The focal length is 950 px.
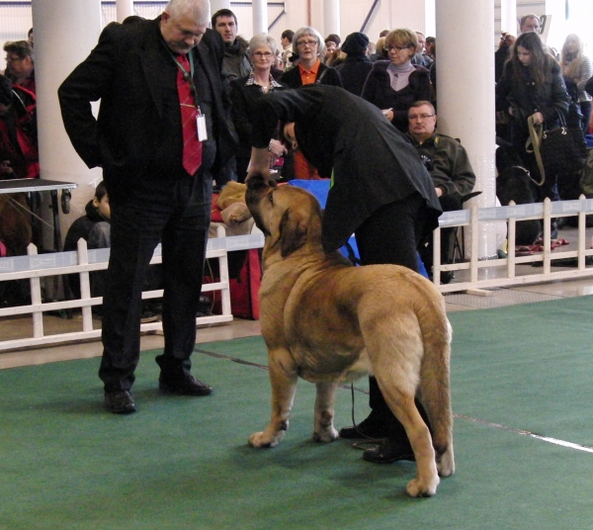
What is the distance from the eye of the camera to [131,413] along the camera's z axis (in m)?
4.19

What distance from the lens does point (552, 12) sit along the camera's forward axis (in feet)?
67.9

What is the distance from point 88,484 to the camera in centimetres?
329

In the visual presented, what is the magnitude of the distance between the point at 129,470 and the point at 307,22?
22.1 m

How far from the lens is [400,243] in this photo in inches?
132

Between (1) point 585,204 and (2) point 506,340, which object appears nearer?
(2) point 506,340

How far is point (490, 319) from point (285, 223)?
294 centimetres

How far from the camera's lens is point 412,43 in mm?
7488

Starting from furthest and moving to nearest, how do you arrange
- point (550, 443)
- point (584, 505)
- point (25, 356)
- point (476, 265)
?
point (476, 265), point (25, 356), point (550, 443), point (584, 505)

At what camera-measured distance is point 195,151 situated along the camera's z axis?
4.18m

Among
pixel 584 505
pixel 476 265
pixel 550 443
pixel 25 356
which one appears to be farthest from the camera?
pixel 476 265

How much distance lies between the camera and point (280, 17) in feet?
80.9

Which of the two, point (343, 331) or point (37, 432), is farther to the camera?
point (37, 432)

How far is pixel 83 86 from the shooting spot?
4.06 meters

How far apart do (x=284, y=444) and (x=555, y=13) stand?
18.9 metres

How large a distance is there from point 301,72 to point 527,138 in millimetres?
2456

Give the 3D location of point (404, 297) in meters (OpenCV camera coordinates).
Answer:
(0.35, 0.10, 3.03)

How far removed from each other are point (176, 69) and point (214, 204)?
2.51m

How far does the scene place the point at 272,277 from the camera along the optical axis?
11.4ft

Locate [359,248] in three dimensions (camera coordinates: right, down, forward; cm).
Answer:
(23, -6, 349)

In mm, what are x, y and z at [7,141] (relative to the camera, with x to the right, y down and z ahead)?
(-2252, -959, 7367)

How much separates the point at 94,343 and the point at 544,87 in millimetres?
4743

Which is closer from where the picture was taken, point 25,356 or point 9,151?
point 25,356
